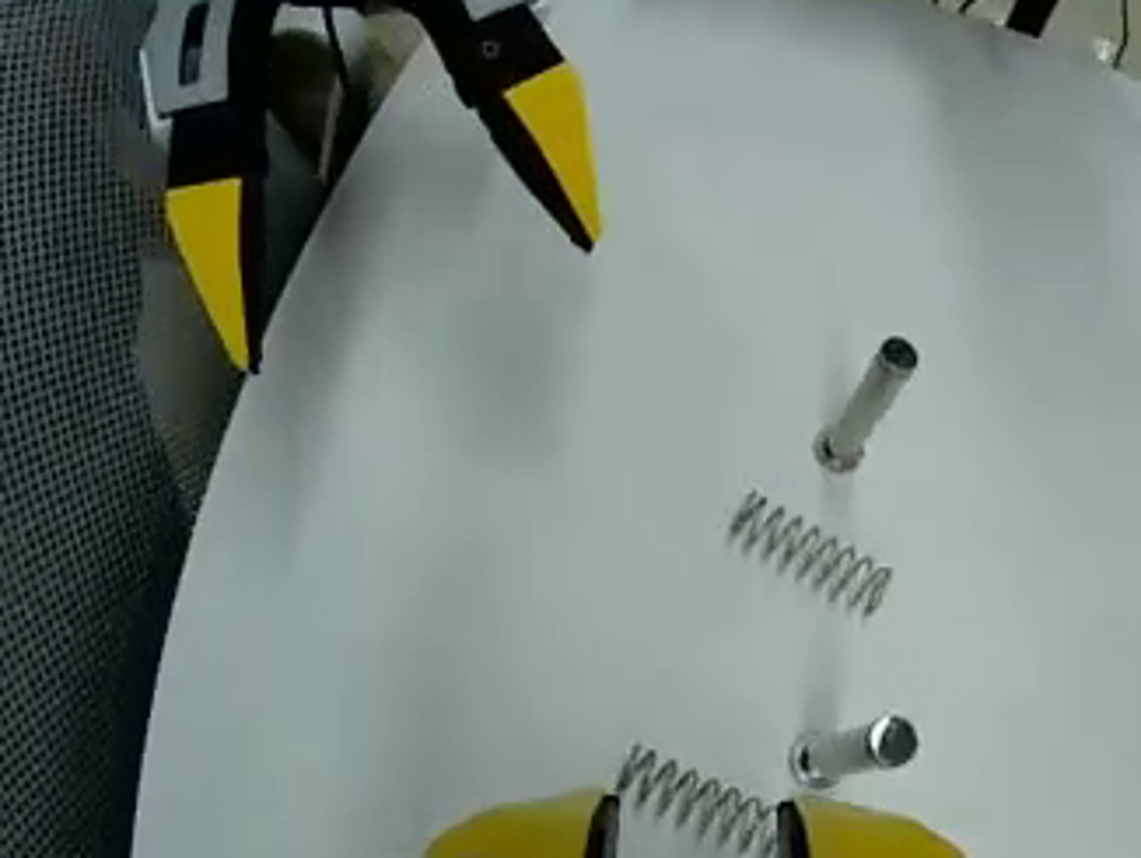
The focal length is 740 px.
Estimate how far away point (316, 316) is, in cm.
24.7
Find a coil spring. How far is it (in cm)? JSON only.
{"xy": [852, 579], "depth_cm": 22.7}
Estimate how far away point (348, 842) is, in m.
0.17
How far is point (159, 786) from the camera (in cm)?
16.9
